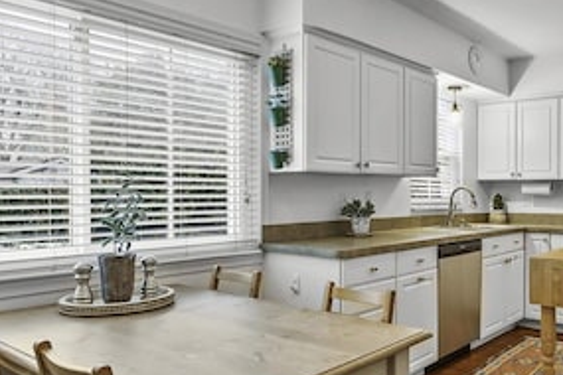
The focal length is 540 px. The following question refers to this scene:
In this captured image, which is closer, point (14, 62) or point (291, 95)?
point (14, 62)

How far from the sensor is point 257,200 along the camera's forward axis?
11.4 feet

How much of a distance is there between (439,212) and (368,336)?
3344 millimetres

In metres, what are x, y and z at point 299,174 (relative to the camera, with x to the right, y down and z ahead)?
(0.15, -0.09, 3.72)

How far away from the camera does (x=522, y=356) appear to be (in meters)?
3.75

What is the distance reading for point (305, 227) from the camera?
372 centimetres

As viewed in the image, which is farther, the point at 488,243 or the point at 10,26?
the point at 488,243

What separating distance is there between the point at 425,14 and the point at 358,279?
2161mm

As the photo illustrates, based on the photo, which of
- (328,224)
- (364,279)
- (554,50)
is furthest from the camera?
(554,50)

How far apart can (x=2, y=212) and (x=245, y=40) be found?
157 centimetres

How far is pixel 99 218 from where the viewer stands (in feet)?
9.31

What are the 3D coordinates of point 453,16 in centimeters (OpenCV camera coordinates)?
(133, -132, 400)

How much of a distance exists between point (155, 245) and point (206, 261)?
11.1 inches

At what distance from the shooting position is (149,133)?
10.1 ft

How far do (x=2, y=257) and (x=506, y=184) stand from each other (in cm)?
440

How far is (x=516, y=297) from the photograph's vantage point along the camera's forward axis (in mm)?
4452

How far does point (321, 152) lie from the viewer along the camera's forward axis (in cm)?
337

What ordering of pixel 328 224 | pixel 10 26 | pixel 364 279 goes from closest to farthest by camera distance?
pixel 10 26 → pixel 364 279 → pixel 328 224

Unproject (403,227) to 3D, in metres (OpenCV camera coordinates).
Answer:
(1.06, 0.35, 4.50)

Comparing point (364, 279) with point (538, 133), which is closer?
point (364, 279)

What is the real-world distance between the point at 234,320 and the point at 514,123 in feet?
12.7

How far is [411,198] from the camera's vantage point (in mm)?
4668

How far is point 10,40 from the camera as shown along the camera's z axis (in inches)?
103
